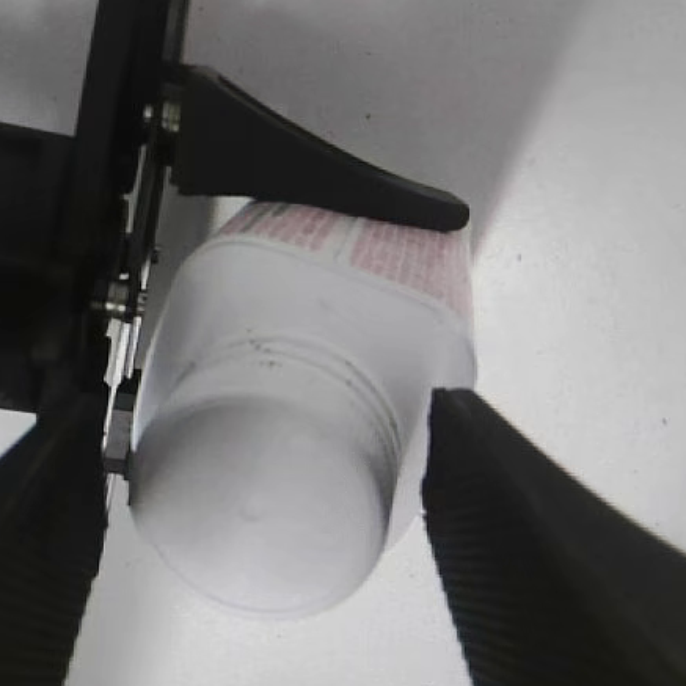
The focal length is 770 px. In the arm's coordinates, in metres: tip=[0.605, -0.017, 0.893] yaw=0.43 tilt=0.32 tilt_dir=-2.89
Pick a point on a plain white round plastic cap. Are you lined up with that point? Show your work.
Plain white round plastic cap: pixel (261, 506)
Going straight down, the gripper lands at: (266, 449)
Offset right in the image ≈ 0.002 m
Offset up in the image ≈ -0.003 m
Image right, in the arm's axes = (cos(yaw), sin(yaw)) = (cos(0.43), sin(0.43)) = (0.909, 0.417)
Image up, in the arm's axes = (-sin(yaw), cos(yaw)) = (-0.417, 0.909)
Move = offset right · image right + offset up · image up = 0.002 · (0.909, 0.417) + (-0.003) · (-0.417, 0.909) = (0.003, -0.002) m
Target = tip + move = (0.605, -0.017) + (0.003, -0.002) = (0.608, -0.019) m
Length of the move = √(0.003² + (-0.002)²) = 0.004 m
Lined up (within 0.02 m)? 0.004 < 0.02, so yes
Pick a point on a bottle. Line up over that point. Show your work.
Bottle: pixel (310, 332)
Going straight down, the gripper lands at: (266, 449)
Offset right in the image ≈ 0.004 m
Offset up in the image ≈ 0.015 m
Image right, in the arm's axes = (cos(yaw), sin(yaw)) = (cos(0.43), sin(0.43)) = (0.909, 0.417)
Image up, in the arm's axes = (-sin(yaw), cos(yaw)) = (-0.417, 0.909)
Move = offset right · image right + offset up · image up = 0.004 · (0.909, 0.417) + 0.015 · (-0.417, 0.909) = (-0.003, 0.015) m
Target = tip + move = (0.605, -0.017) + (-0.003, 0.015) = (0.602, -0.002) m
Length of the move = √((-0.003)² + 0.015²) = 0.015 m
Lined up to begin with (within 0.02 m)? 0.015 < 0.02, so yes
